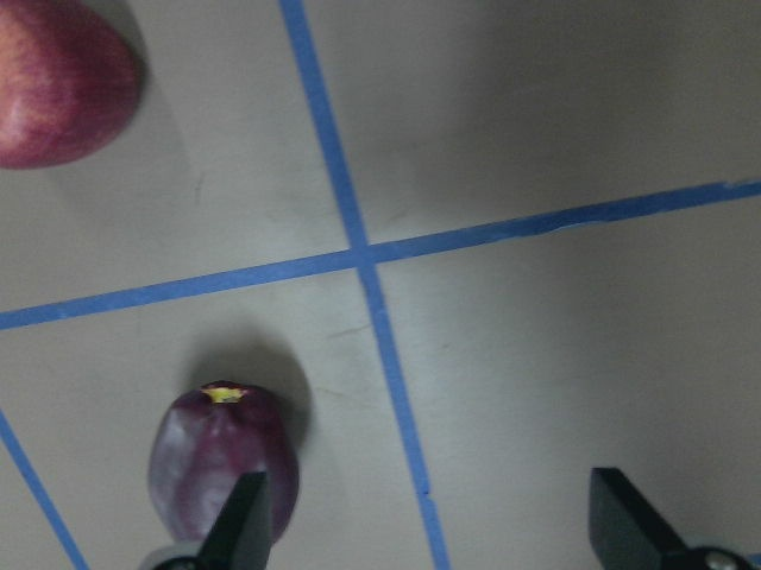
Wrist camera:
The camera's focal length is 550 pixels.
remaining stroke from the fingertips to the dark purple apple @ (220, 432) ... 102 millimetres
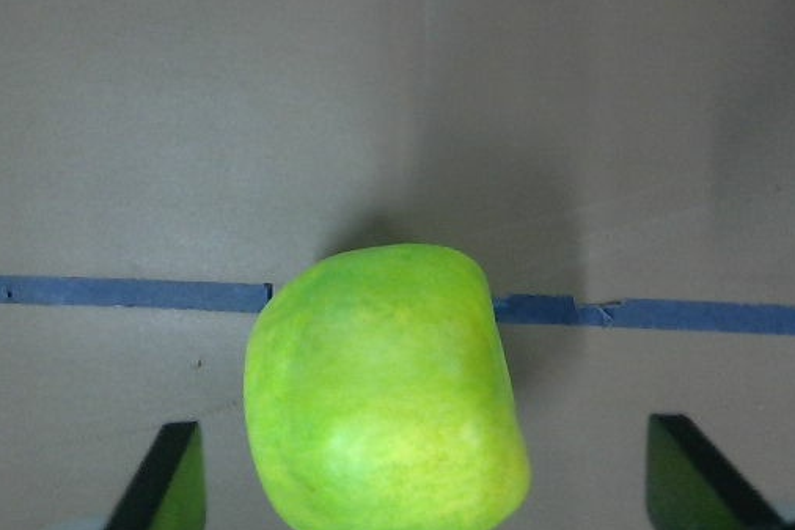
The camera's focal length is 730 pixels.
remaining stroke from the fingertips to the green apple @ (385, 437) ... 12 millimetres
